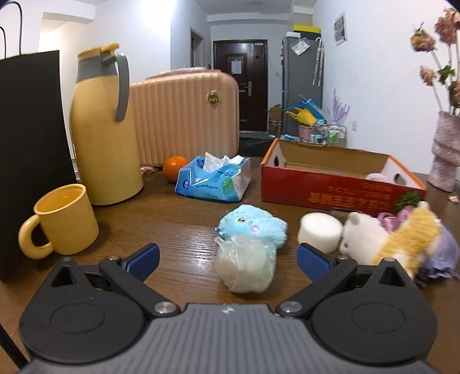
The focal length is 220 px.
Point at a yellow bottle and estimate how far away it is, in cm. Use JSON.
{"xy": [103, 130], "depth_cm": 32.7}
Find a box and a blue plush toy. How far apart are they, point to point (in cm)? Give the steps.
Box: pixel (309, 175), depth ≈ 34.2 cm
Blue plush toy: pixel (248, 220), depth ≈ 27.8 cm
Gap across the image ≈ 12.6 cm
Depth gap = 34.2 − 27.8 = 6.4 cm
Straight-line distance = √(gap across the image² + depth gap²) = √(12.6² + 6.4²) = 14.1 cm
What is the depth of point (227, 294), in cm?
21.5
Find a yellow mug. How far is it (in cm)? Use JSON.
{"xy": [64, 215], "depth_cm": 23.2}
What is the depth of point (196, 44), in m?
3.292
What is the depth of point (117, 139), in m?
0.353
